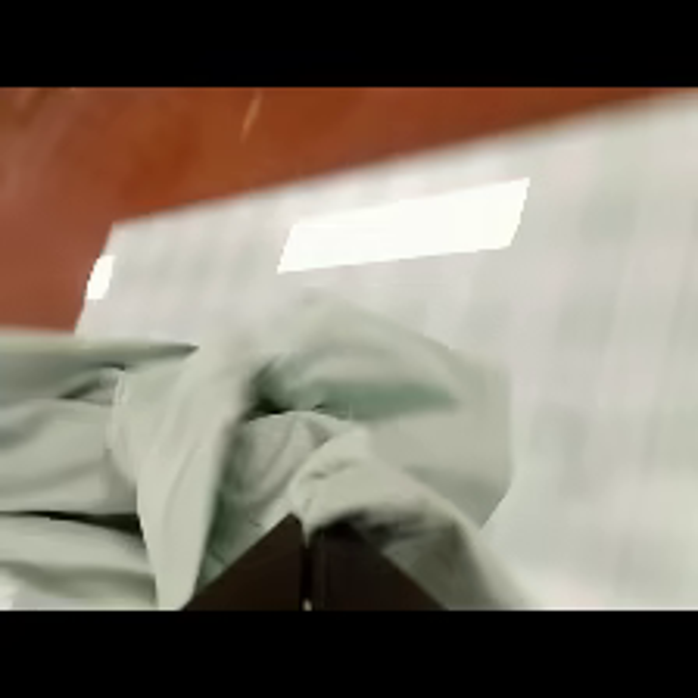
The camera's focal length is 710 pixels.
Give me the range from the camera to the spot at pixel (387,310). Around 62.5 cm.
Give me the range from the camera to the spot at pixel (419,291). Around 61.3 cm.
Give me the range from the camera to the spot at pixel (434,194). Around 64.4 cm.
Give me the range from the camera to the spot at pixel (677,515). Around 42.6 cm.
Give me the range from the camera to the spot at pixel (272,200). Around 78.6 cm.
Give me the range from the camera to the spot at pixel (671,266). Around 48.1 cm.
